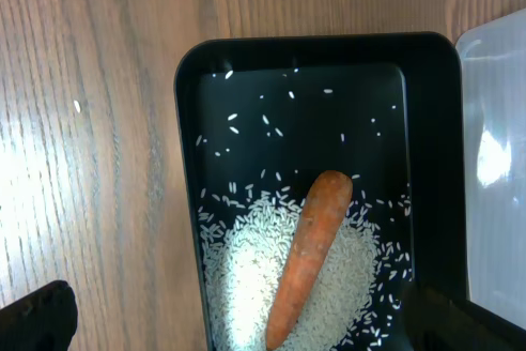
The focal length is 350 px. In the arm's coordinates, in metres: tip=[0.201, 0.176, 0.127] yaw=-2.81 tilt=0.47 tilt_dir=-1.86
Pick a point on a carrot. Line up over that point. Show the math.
Carrot: at (308, 254)
Going straight down, the gripper lands at: (174, 209)
Gap right in the picture ≈ 0.084 m
Gap up in the picture ≈ -0.028 m
Picture right, in the arm's axes = (cos(yaw), sin(yaw)) = (cos(-2.81), sin(-2.81)) = (-0.946, -0.326)
Picture up, in the arm's axes = (-sin(yaw), cos(yaw)) = (0.326, -0.946)
Move = gap right · picture right + gap up · picture up = 0.084 · (-0.946, -0.326) + (-0.028) · (0.326, -0.946) = (-0.089, -0.001) m
Goal = tip + move = (0.201, 0.176) + (-0.089, -0.001) = (0.112, 0.175) m
Length of the move = √((-0.089)² + (-0.001)²) = 0.089 m
Lined up to begin with (within 0.02 m)? 0.089 ≥ 0.02, so no
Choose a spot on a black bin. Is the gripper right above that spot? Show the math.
Black bin: at (319, 50)
Going straight down, the gripper lands at: (174, 209)
Gap right in the picture ≈ 0.088 m
Gap up in the picture ≈ 0.103 m
Picture right, in the arm's axes = (cos(yaw), sin(yaw)) = (cos(-2.81), sin(-2.81)) = (-0.946, -0.326)
Picture up, in the arm's axes = (-sin(yaw), cos(yaw)) = (0.326, -0.946)
Move = gap right · picture right + gap up · picture up = 0.088 · (-0.946, -0.326) + 0.103 · (0.326, -0.946) = (-0.050, -0.126) m
Goal = tip + move = (0.201, 0.176) + (-0.050, -0.126) = (0.151, 0.050) m
Length of the move = √((-0.050)² + (-0.126)²) = 0.136 m
Lined up (within 0.02 m)? 0.136 ≥ 0.02, so no
